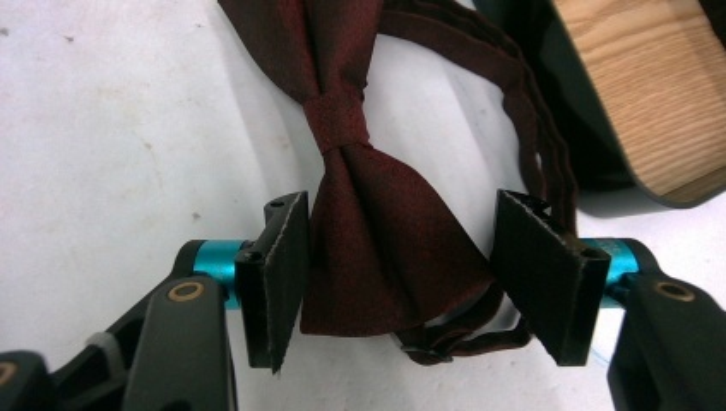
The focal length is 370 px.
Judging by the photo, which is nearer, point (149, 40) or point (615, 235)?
point (149, 40)

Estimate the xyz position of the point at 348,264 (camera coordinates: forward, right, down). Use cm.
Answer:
(8.7, -0.3, 1.4)

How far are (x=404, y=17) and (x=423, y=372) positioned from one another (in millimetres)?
117

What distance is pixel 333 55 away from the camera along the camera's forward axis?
8.7 centimetres

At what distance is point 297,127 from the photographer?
0.404 ft

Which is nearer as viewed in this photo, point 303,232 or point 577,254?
point 577,254

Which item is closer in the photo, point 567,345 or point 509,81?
point 567,345

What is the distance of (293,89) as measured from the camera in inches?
3.74

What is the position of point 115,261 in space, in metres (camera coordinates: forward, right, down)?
(0.105, -0.070, 0.016)

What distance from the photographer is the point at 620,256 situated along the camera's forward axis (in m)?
0.070

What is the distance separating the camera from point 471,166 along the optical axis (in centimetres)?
13.3

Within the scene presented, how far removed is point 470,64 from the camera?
0.137 m

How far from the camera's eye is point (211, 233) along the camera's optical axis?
112 millimetres

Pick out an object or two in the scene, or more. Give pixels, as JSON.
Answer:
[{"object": "dark red bow tie", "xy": [377, 249]}]

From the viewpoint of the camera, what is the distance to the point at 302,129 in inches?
4.86

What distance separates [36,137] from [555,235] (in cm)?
13.9

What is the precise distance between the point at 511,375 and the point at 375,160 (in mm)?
88

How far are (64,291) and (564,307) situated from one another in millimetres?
124
